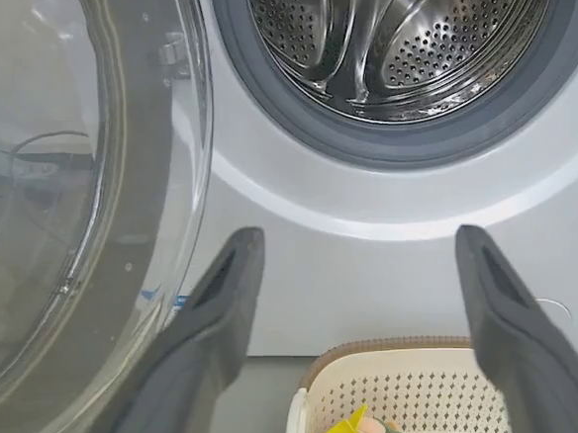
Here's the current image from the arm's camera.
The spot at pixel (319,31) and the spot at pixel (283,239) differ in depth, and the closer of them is the spot at pixel (283,239).
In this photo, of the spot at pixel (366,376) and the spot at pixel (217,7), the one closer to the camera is the spot at pixel (217,7).
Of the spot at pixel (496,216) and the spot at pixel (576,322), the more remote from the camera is the spot at pixel (576,322).
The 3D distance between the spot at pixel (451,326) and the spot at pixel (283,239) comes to 9.7 in.
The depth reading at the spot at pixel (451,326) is 23.3 in.
